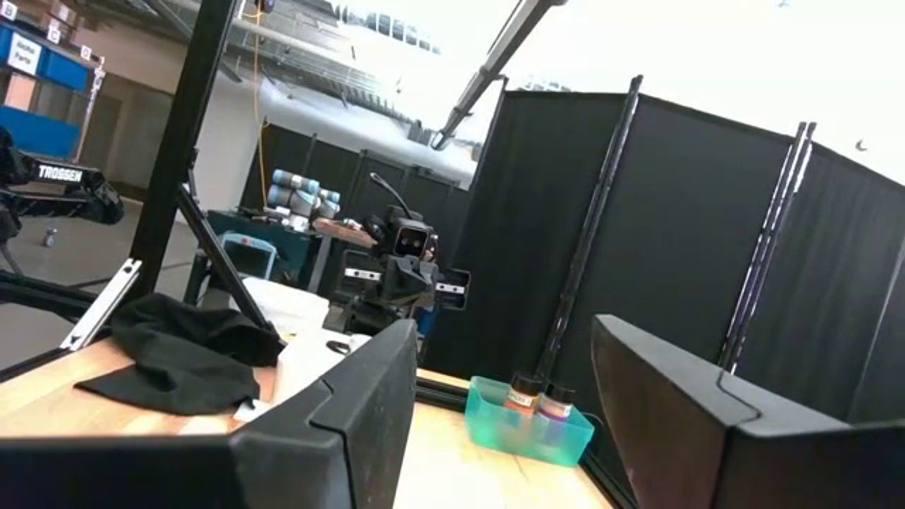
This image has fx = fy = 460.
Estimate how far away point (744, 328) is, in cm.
137.8
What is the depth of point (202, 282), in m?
2.717
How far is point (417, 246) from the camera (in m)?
0.647
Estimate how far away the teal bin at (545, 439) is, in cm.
69.0
